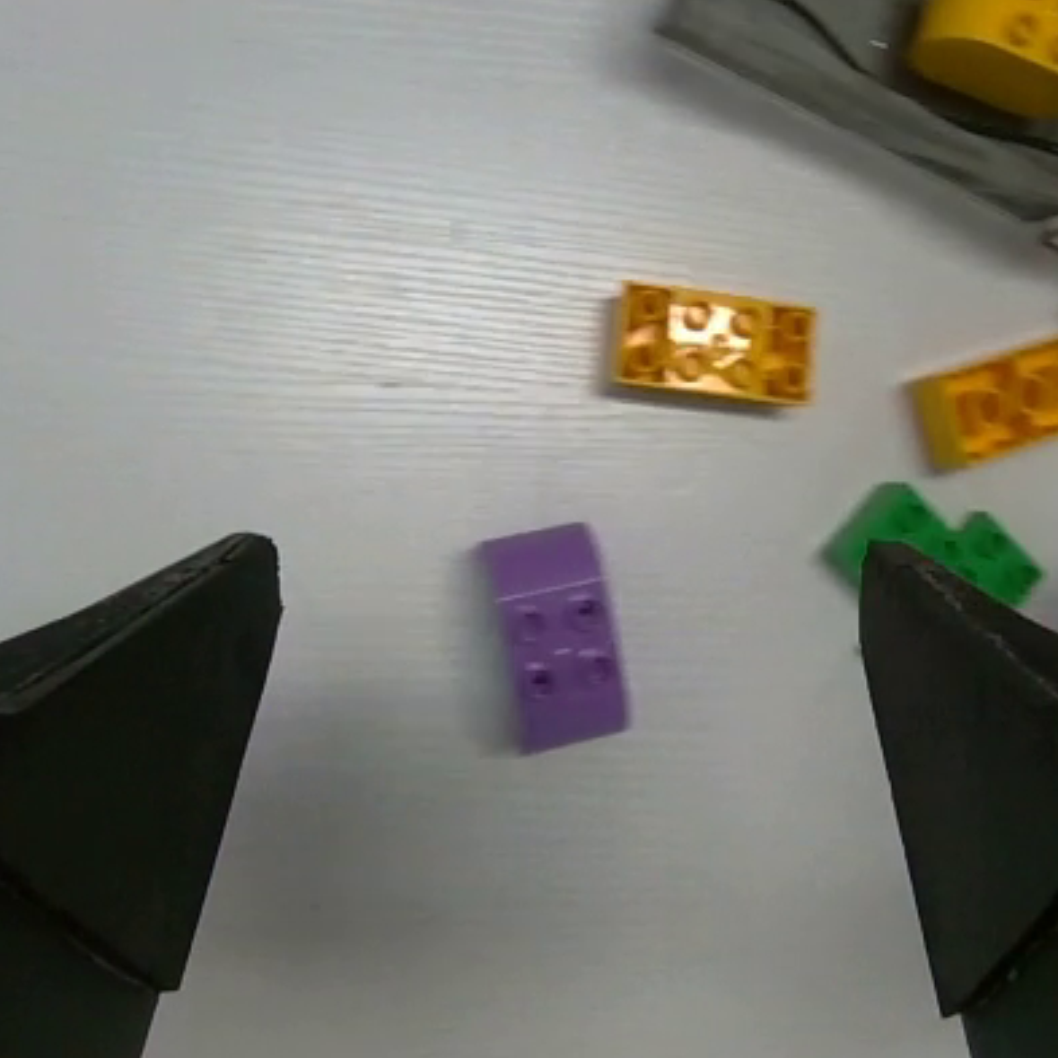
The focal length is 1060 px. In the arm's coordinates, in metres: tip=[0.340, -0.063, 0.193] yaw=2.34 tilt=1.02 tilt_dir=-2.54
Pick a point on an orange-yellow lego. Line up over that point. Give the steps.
Orange-yellow lego: at (685, 340)
Spot straight below the gripper: (441, 568)
Error right in the image ≈ 0.070 m
Error up in the image ≈ 0.070 m
Image right, in the arm's axes = (cos(yaw), sin(yaw)) = (cos(2.34), sin(2.34)) = (-0.696, 0.718)
Image up, in the arm's axes = (-sin(yaw), cos(yaw)) = (-0.718, -0.696)
Move = error right · image right + error up · image up = 0.070 · (-0.696, 0.718) + 0.070 · (-0.718, -0.696) = (-0.099, 0.002) m
Goal = tip + move = (0.340, -0.063) + (-0.099, 0.002) = (0.241, -0.061) m
Length of the move = √((-0.099)² + 0.002²) = 0.099 m
Lined up before the move (within 0.02 m)? 0.099 ≥ 0.02, so no
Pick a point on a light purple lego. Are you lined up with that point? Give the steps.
Light purple lego: at (547, 577)
Spot straight below the gripper: (441, 568)
Error right in the image ≈ 0.025 m
Error up in the image ≈ -0.002 m
Image right, in the arm's axes = (cos(yaw), sin(yaw)) = (cos(2.34), sin(2.34)) = (-0.696, 0.718)
Image up, in the arm's axes = (-sin(yaw), cos(yaw)) = (-0.718, -0.696)
Move = error right · image right + error up · image up = 0.025 · (-0.696, 0.718) + (-0.002) · (-0.718, -0.696) = (-0.016, 0.019) m
Goal = tip + move = (0.340, -0.063) + (-0.016, 0.019) = (0.324, -0.044) m
Length of the move = √((-0.016)² + 0.019²) = 0.025 m
Lined up (within 0.02 m)? 0.025 ≥ 0.02, so no
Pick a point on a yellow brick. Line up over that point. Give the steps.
Yellow brick: at (1018, 33)
Spot straight below the gripper: (441, 568)
Error right in the image ≈ 0.169 m
Error up in the image ≈ 0.165 m
Image right, in the arm's axes = (cos(yaw), sin(yaw)) = (cos(2.34), sin(2.34)) = (-0.696, 0.718)
Image up, in the arm's axes = (-sin(yaw), cos(yaw)) = (-0.718, -0.696)
Move = error right · image right + error up · image up = 0.169 · (-0.696, 0.718) + 0.165 · (-0.718, -0.696) = (-0.236, 0.007) m
Goal = tip + move = (0.340, -0.063) + (-0.236, 0.007) = (0.104, -0.056) m
Length of the move = √((-0.236)² + 0.007²) = 0.236 m
Lined up before the move (within 0.02 m)? 0.236 ≥ 0.02, so no
